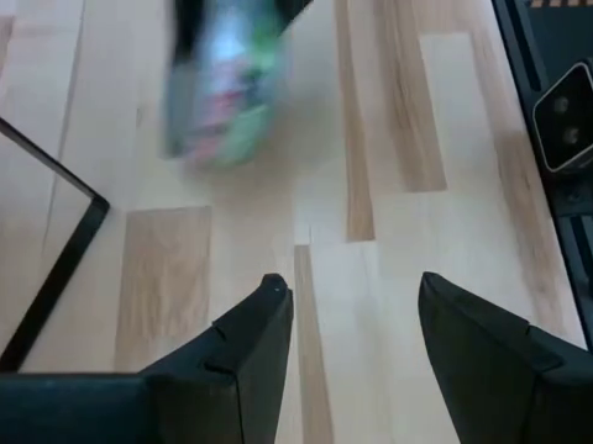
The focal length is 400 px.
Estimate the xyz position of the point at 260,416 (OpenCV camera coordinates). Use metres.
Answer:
(-0.007, 0.035, 0.072)

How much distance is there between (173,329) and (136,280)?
0.108 ft

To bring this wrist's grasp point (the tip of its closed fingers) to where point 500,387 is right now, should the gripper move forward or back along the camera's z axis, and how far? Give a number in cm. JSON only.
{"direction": "back", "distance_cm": 4.4}

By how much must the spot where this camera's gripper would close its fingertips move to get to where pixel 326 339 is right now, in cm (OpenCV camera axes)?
(-0.1, 3.7, 8.4)

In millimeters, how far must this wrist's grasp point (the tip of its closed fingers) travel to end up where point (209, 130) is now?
99

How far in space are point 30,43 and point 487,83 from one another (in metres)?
0.290

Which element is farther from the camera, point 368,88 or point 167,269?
point 368,88

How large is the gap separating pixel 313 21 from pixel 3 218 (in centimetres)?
21.7

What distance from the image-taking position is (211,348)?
0.067 meters

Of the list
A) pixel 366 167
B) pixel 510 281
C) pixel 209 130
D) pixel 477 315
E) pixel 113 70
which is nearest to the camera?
pixel 477 315

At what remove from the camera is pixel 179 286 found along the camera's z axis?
206 millimetres

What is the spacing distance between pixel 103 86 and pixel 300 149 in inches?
5.10

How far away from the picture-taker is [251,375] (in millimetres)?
66

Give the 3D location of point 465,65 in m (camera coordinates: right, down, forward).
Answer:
(0.106, -0.098, 0.244)

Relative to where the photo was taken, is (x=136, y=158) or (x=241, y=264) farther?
(x=136, y=158)

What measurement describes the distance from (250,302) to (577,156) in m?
0.182

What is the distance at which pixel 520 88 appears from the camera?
23.5cm

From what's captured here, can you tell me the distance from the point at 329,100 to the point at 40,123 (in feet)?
0.564

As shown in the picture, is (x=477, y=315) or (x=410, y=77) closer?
(x=477, y=315)

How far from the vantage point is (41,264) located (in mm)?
213

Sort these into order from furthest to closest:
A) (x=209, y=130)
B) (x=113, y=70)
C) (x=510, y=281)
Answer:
(x=113, y=70)
(x=510, y=281)
(x=209, y=130)

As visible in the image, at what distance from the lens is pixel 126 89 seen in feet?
0.817

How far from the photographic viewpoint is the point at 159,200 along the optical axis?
223mm

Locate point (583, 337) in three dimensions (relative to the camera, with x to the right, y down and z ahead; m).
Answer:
(0.142, 0.057, 0.187)

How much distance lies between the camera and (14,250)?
0.711 feet

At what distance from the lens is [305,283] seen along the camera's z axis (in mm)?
203

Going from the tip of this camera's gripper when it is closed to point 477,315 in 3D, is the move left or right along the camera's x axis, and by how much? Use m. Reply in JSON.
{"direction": "right", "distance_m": 0.020}
